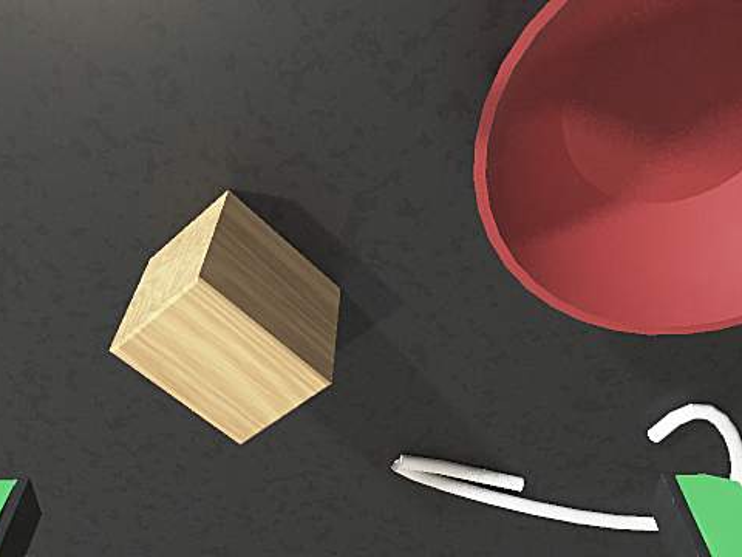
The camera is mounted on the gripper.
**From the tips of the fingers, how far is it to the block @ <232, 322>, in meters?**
roughly 0.123 meters

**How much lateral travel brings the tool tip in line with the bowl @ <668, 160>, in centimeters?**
For the bowl @ <668, 160>: 9.4 centimeters to the right.

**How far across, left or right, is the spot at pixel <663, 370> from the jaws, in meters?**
From here, 0.113 meters to the right.

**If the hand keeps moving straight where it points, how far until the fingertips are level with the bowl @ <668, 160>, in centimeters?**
Around 14.2 centimeters to go.

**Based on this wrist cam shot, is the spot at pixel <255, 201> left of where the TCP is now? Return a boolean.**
True

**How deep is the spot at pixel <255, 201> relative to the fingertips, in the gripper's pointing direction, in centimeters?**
Close to 15.3 centimeters.

